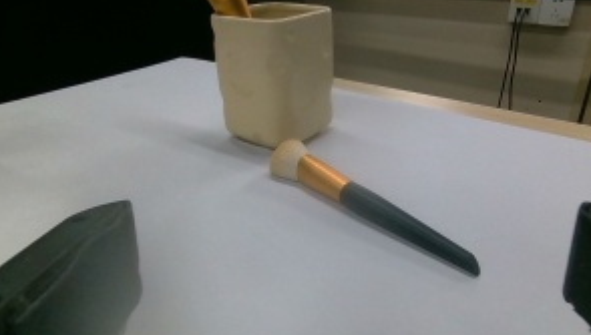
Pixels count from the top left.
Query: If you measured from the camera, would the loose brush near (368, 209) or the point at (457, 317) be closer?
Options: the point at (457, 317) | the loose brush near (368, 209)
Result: the point at (457, 317)
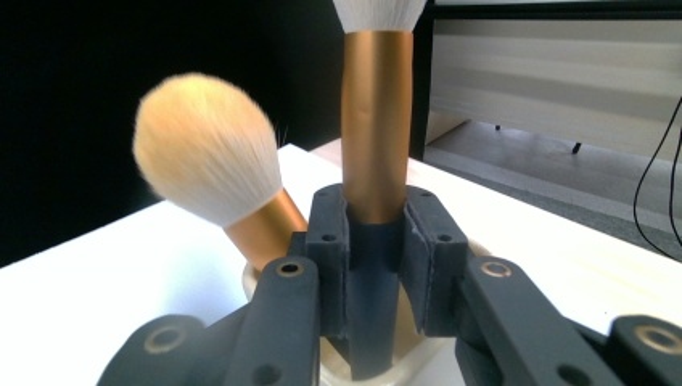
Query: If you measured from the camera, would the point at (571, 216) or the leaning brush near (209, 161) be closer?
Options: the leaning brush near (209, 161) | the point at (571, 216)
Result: the leaning brush near (209, 161)
